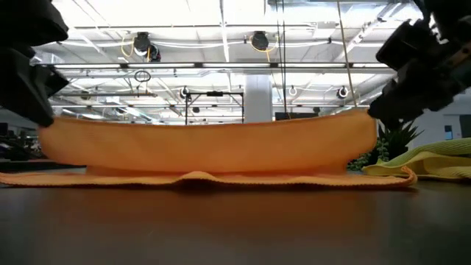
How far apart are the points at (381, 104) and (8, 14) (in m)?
0.42
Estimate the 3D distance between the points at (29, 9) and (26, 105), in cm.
10.0
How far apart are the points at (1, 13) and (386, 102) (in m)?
0.43
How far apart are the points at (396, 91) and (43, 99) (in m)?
0.41
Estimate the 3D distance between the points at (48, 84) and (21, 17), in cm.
11.9
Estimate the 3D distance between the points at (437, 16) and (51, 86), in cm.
52.2
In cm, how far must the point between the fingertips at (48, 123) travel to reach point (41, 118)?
0.8
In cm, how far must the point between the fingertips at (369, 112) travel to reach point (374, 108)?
0.8
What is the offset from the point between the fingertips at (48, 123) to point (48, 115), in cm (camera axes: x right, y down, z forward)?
0.2, -0.9, -0.1
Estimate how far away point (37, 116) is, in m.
0.25
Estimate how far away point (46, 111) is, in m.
0.26
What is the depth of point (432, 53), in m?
0.29
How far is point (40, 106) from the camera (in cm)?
25.4
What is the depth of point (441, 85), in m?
0.27
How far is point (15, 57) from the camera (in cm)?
24.0
